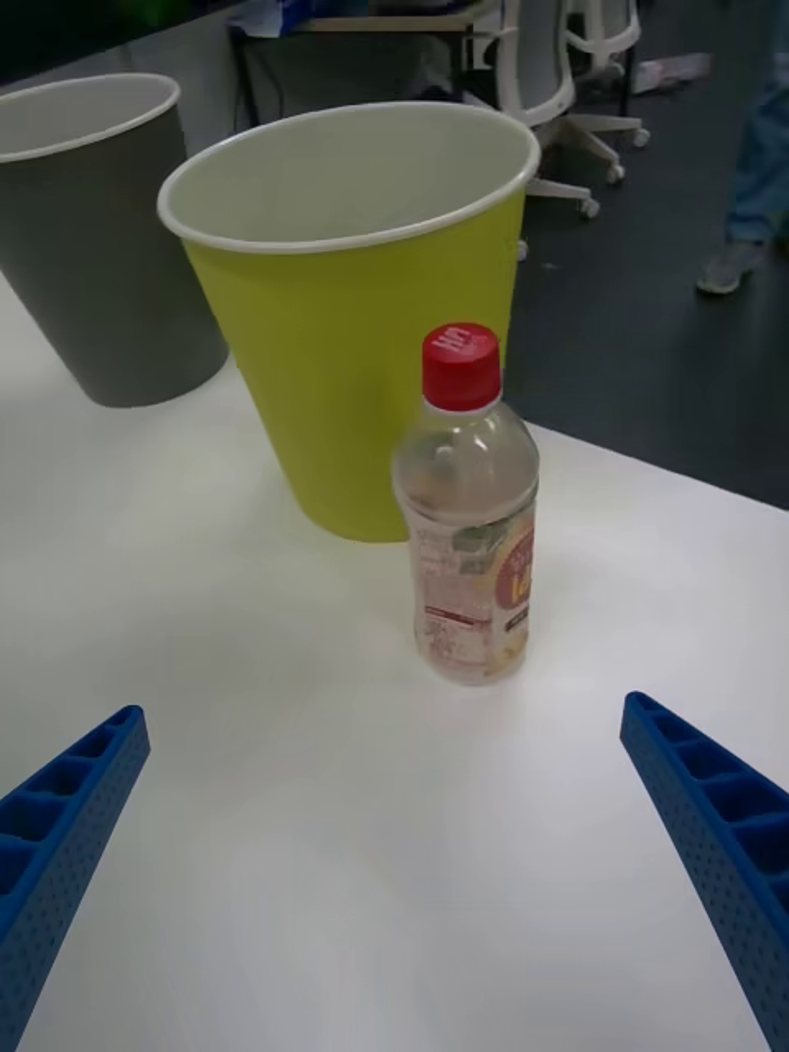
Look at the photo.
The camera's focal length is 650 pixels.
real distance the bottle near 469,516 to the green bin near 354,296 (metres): 0.120
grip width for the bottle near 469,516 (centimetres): 6.1
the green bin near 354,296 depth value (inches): 12.0
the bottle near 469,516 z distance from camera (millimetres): 277
